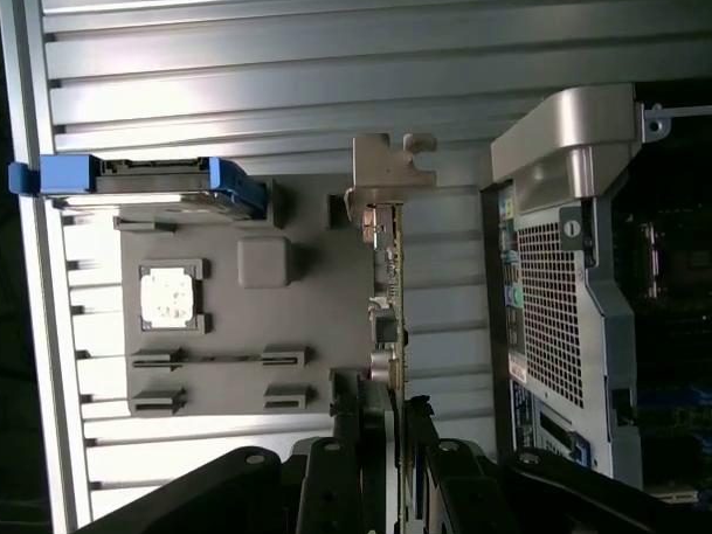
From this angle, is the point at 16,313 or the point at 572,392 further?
the point at 16,313

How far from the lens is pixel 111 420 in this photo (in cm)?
40.9

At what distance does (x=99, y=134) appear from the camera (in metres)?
0.403

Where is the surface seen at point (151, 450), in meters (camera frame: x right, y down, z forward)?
(-0.184, 0.165, 0.408)

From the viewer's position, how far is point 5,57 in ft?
1.333

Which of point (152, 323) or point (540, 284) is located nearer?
point (540, 284)

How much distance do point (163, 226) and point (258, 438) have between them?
0.662ft

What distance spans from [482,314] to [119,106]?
0.366m

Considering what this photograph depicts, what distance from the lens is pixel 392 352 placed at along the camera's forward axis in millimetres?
159

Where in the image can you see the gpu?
(388,305)

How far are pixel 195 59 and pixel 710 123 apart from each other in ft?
1.249

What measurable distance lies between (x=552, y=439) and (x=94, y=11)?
20.79 inches

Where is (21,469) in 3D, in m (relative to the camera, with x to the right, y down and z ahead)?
(-0.956, 0.578, 1.290)

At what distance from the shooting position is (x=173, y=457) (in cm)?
40.8

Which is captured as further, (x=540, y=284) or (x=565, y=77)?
(x=565, y=77)

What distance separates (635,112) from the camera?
236mm

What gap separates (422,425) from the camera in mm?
126

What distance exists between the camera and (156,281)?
38.2 centimetres
